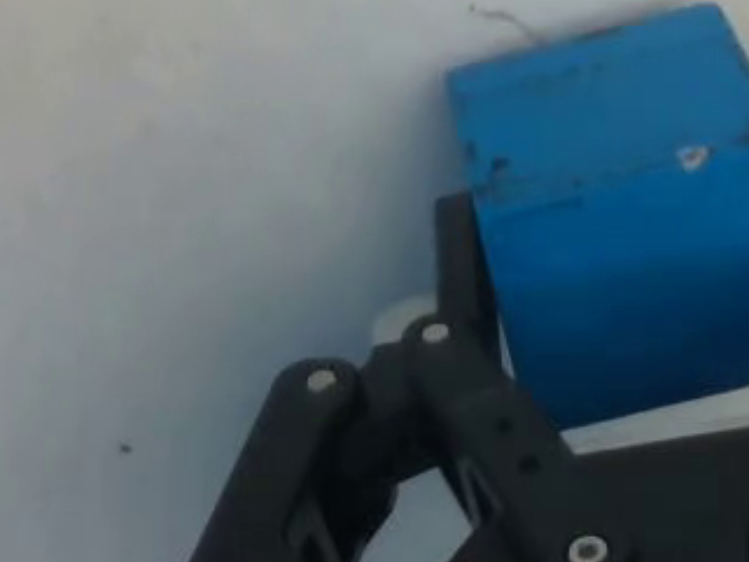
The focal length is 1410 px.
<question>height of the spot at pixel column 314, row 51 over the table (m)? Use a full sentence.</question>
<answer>Relative to the table, the height of the spot at pixel column 314, row 51 is 0.000 metres.</answer>
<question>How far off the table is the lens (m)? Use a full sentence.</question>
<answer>The camera is 0.244 metres above the table.</answer>
